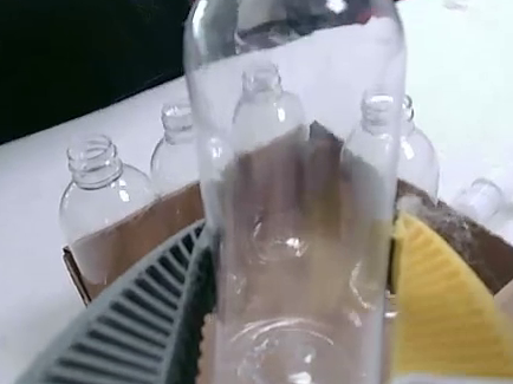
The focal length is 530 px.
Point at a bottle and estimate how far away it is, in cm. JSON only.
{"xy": [106, 192], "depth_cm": 21.7}
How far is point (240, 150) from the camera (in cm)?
11.4
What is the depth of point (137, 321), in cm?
9.2
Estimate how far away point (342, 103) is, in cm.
11.2
